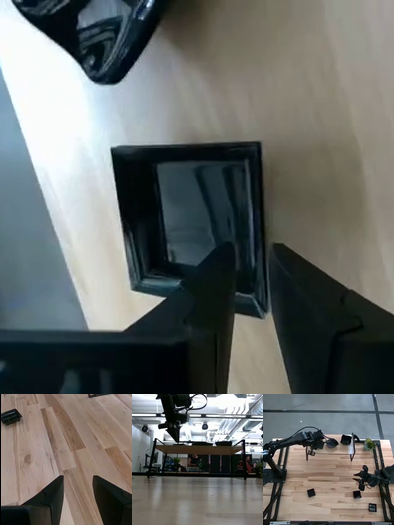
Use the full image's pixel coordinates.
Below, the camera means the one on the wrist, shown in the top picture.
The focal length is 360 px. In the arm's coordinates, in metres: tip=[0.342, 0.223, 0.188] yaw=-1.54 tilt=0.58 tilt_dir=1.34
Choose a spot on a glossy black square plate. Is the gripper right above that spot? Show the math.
Glossy black square plate: pixel (189, 213)
Spot straight below the gripper: (288, 240)
Gap right in the image ≈ -0.034 m
Gap up in the image ≈ 0.009 m
Image right, in the arm's axes = (cos(yaw), sin(yaw)) = (cos(-1.54), sin(-1.54)) = (0.031, -1.000)
Image up, in the arm's axes = (-sin(yaw), cos(yaw)) = (1.000, 0.031)
Move = gap right * image right + gap up * image up = -0.034 * (0.031, -1.000) + 0.009 * (1.000, 0.031) = (0.008, 0.034) m
New position = tip + move = (0.342, 0.223) + (0.008, 0.034) = (0.350, 0.257) m
Distance to move = sqrt(0.008^2 + 0.034^2) = 0.035 m
Lined up (within 0.02 m)? 0.035 >= 0.02, so no
